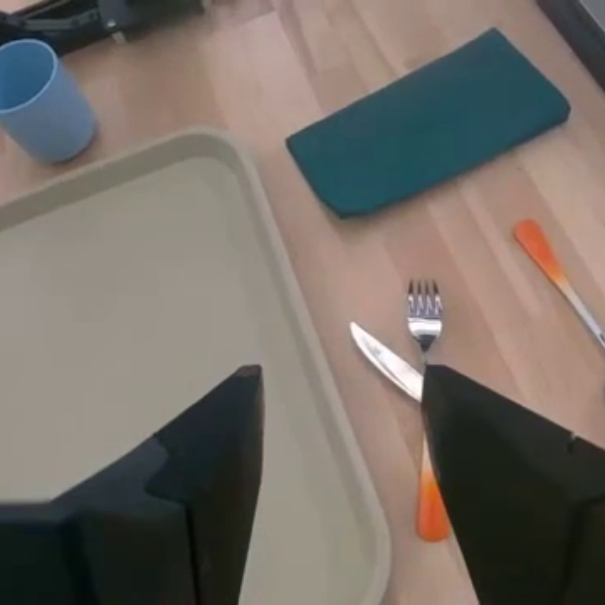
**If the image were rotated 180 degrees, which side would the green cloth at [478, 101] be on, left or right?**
Left

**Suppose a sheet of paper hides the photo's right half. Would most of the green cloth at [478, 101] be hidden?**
Yes

